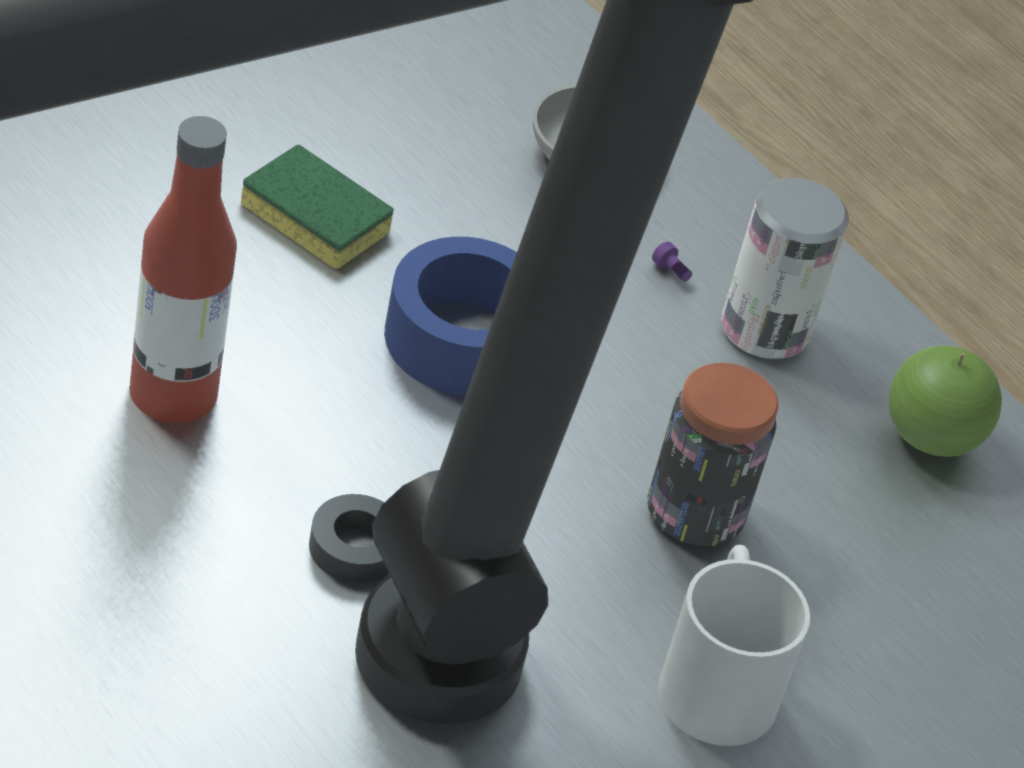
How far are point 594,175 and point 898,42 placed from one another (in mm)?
2116

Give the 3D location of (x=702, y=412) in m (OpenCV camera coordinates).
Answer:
(0.122, 0.018, 1.832)

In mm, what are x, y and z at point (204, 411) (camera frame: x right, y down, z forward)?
(-206, 18, 1915)

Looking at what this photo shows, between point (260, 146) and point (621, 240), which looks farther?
point (260, 146)

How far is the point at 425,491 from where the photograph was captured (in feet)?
5.66

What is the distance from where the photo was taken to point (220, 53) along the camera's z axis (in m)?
1.32

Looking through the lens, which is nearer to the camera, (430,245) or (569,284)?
(569,284)

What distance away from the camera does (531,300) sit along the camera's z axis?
1.56 meters

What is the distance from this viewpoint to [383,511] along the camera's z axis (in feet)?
5.70

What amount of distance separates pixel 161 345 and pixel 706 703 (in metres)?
0.42

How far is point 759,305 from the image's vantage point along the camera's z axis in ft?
6.59

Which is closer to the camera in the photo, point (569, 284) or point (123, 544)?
point (569, 284)

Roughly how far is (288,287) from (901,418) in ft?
1.44

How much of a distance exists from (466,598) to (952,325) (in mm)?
1604

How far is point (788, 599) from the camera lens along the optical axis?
5.847ft

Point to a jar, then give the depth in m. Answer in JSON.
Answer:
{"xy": [713, 454], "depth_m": 1.839}

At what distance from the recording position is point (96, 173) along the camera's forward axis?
6.787 ft

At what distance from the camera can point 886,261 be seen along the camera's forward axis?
325.1 centimetres
